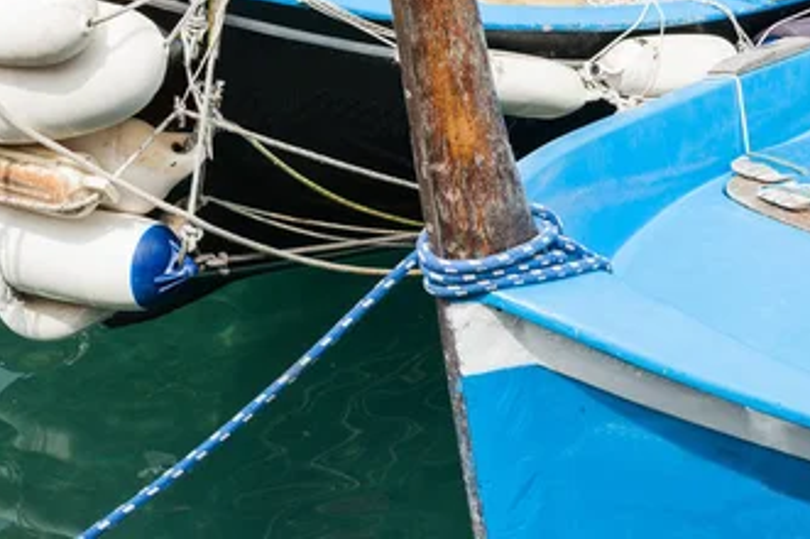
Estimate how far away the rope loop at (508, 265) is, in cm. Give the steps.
Edges: (428, 293), (602, 256)
Physical size ≈ 32.8 cm
Size in the image = √((602 − 428)² + (293 − 256)²) = 178 px
Focal length ≈ 1980 px
Depth = focal length × physical size ÷ size in the image = 1980 × 32.8 ÷ 178 = 364.9 cm
